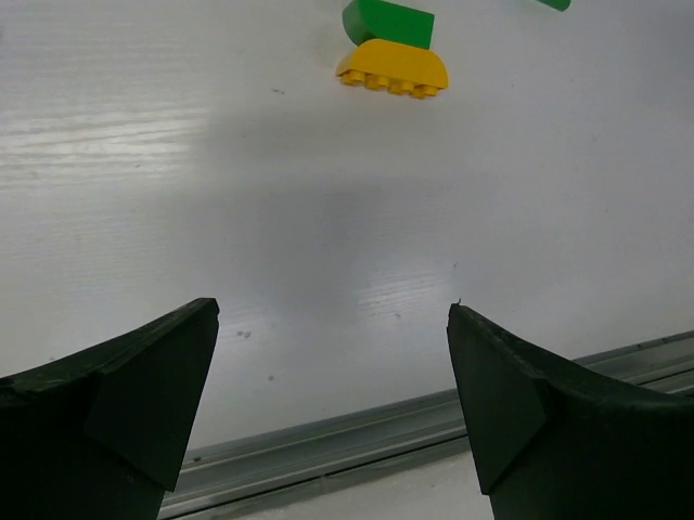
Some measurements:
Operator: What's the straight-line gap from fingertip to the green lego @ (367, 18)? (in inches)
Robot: 6.9
